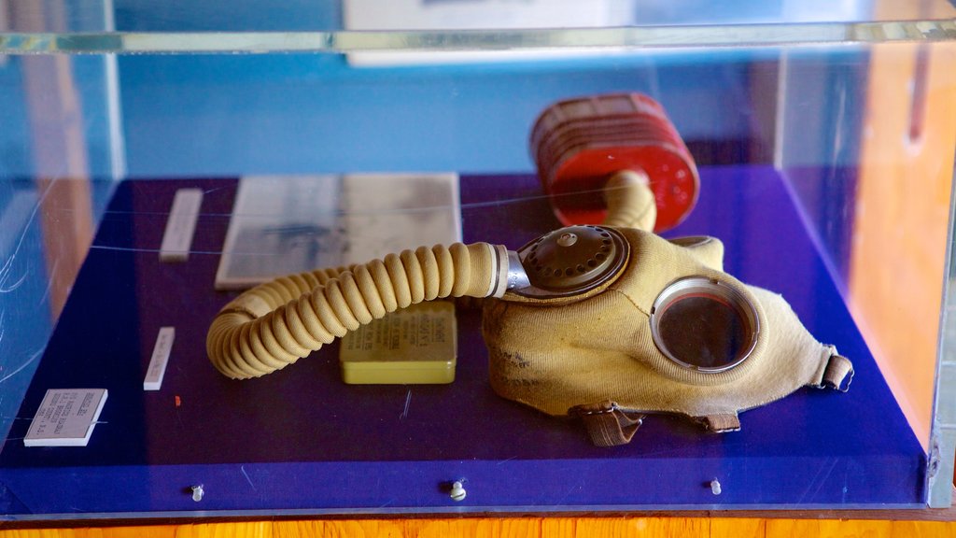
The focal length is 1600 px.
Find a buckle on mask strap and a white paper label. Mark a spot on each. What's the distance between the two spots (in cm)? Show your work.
Buckle on mask strap: pixel (608, 422), depth ≈ 107.3 cm
White paper label: pixel (66, 417), depth ≈ 109.7 cm
Difference in the image plane ≈ 36.9 cm
Depth difference = 109.7 - 107.3 = 2.4 cm
Total distance = √(difference in the image plane² + depth difference²) = √(36.9² + 2.4²) = 37.0 cm
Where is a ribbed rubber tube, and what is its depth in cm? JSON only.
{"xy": [344, 304], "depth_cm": 105.3}
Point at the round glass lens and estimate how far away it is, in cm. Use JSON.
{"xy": [704, 324], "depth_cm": 108.2}
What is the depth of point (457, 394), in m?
1.123
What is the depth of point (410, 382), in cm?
113.4
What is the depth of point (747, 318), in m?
1.091
